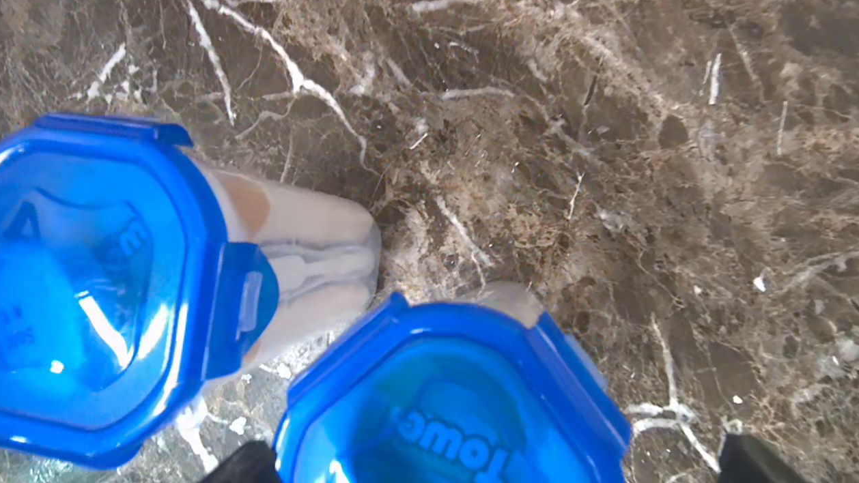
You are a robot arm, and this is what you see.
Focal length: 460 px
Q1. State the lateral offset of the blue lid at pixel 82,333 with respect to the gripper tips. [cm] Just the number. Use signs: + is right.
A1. -11.0

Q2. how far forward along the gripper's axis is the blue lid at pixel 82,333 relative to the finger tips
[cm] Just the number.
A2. 2.9

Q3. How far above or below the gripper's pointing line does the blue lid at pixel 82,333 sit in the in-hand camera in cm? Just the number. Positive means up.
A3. 0.5

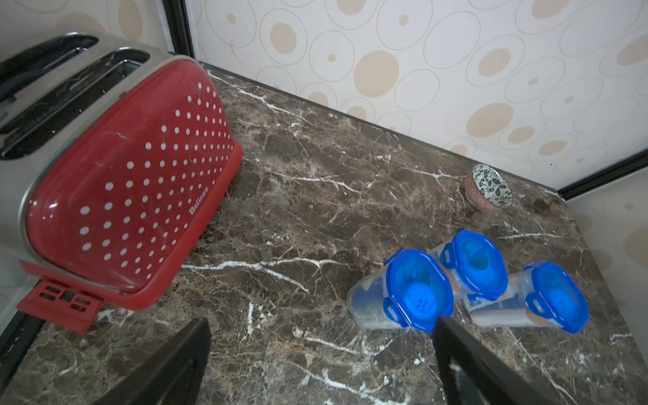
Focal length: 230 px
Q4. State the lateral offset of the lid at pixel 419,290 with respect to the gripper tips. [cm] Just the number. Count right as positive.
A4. 11.3

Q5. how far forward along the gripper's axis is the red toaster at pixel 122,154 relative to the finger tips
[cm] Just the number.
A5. 13.2

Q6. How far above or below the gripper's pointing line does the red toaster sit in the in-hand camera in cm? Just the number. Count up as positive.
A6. 3.4

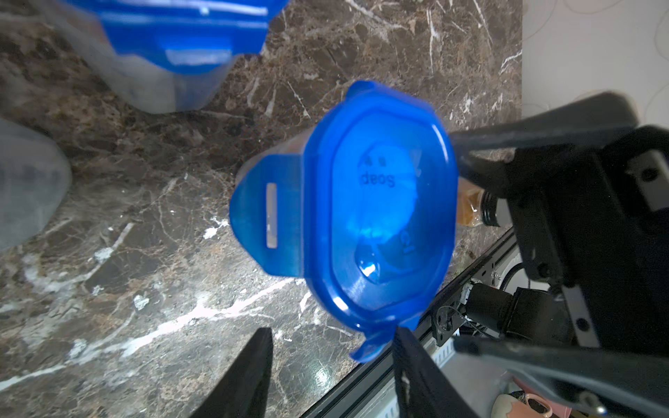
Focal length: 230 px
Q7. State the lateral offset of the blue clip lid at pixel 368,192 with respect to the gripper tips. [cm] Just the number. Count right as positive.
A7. 1.3

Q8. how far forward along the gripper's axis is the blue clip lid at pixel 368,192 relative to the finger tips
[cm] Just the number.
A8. 1.4

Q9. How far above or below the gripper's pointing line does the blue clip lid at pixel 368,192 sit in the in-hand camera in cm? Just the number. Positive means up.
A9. 5.5

